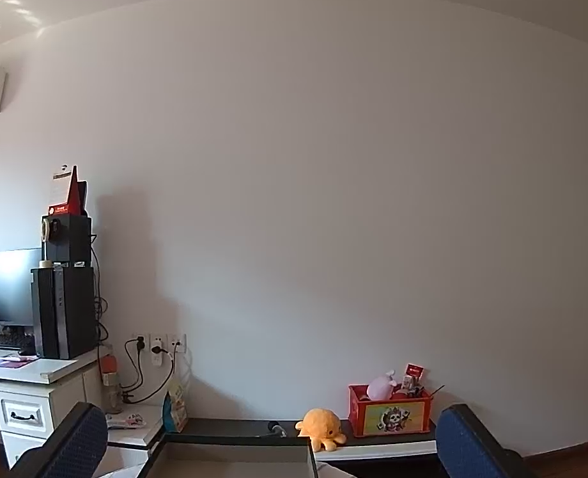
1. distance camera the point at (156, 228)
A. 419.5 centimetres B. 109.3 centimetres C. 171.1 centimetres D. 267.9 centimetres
C
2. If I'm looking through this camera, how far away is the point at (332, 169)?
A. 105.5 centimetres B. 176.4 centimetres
B
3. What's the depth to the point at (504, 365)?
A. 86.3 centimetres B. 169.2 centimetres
B
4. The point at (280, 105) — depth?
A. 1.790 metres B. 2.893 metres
A
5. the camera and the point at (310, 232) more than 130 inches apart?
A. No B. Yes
A
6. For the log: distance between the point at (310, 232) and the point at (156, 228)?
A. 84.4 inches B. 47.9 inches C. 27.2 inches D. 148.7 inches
C
